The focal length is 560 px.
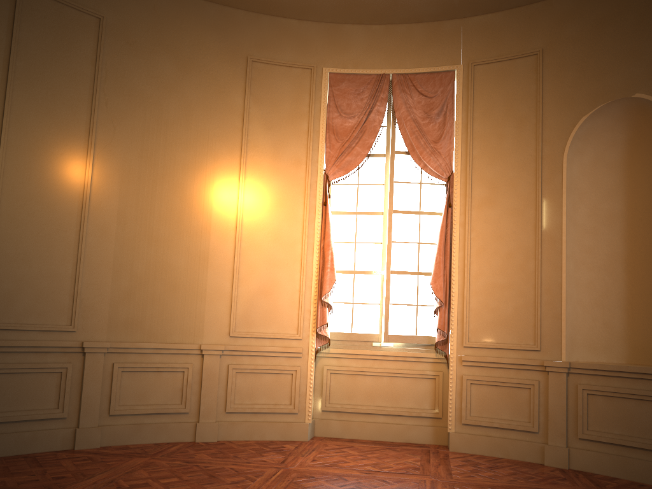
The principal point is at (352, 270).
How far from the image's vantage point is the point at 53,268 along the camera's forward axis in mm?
4677

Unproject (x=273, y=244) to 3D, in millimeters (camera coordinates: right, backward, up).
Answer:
(-779, -5596, 255)

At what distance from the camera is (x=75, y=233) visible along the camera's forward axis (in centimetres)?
480

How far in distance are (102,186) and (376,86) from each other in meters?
2.84

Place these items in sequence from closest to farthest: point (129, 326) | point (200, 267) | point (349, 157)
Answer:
point (129, 326) < point (200, 267) < point (349, 157)

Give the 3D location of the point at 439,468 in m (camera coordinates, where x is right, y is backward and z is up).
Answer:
(0.70, -4.56, -1.60)

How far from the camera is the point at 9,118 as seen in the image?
4.47m

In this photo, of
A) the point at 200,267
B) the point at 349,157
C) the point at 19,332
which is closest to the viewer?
the point at 19,332

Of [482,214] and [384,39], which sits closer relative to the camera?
[482,214]

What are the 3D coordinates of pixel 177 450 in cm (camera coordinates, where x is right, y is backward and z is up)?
(-148, -480, -153)

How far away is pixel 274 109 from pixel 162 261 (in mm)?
1891

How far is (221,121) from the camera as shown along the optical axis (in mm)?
5559

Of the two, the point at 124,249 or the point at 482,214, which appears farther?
the point at 482,214

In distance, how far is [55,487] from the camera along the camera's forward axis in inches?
142

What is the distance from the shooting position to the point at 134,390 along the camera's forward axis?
5020 mm

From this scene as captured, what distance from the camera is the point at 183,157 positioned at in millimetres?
5377

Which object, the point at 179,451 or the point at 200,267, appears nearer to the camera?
the point at 179,451

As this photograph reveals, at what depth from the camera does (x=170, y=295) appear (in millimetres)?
5227

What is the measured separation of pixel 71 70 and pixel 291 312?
2.88m

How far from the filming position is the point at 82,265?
4.81m

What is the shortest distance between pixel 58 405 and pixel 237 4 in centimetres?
411

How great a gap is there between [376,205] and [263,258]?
1.30 metres

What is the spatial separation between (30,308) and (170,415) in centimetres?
151
